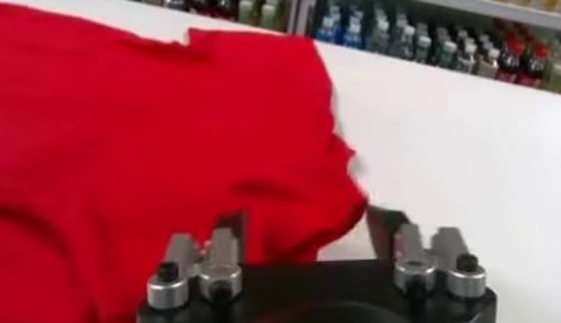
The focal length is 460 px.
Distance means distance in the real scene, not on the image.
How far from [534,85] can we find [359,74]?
111.5 centimetres

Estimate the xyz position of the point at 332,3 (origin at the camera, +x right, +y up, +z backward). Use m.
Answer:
(0.174, 0.528, -1.502)

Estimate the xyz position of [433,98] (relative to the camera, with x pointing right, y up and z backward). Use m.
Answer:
(0.169, 0.069, -0.487)

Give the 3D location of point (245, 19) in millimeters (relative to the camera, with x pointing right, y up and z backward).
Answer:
(-104, 429, -1384)

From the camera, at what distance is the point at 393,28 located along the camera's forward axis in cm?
140.3

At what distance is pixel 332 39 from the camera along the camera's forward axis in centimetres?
137.2

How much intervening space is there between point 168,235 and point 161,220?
14 mm

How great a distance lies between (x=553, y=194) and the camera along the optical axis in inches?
14.53

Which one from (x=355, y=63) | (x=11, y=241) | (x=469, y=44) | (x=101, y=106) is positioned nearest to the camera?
(x=11, y=241)

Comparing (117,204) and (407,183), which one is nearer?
(117,204)

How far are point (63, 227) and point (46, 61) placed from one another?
0.223 meters

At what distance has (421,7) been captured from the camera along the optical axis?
151.8 cm

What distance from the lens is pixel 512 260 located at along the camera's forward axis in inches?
11.76

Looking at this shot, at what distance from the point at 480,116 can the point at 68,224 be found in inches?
15.67

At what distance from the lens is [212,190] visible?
0.309m

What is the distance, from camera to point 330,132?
1.251ft

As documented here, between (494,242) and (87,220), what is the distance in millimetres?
265

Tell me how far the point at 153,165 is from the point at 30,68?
0.582 ft

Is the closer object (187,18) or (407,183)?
(407,183)

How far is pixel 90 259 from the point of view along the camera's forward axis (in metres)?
0.247

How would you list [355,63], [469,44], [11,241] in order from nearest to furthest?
[11,241] → [355,63] → [469,44]

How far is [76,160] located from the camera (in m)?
0.319

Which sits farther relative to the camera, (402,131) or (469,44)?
(469,44)
